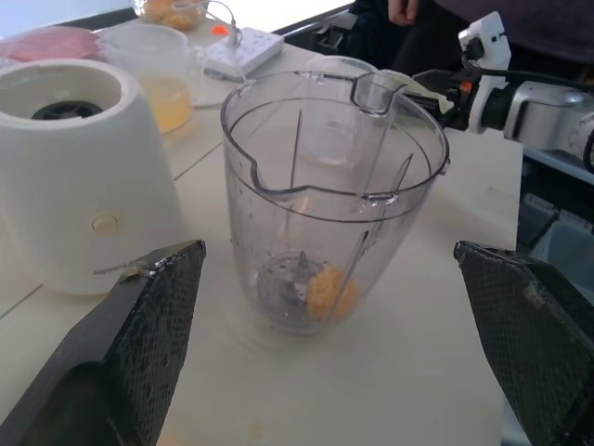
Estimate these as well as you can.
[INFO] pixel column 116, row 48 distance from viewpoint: 16.2 inches
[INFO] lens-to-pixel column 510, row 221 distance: 17.5 inches
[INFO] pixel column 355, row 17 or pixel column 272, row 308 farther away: pixel column 355, row 17
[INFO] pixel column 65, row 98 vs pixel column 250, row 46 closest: pixel column 65, row 98
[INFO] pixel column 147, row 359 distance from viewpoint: 2.5 inches
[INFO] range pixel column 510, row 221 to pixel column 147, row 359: 18.9 inches
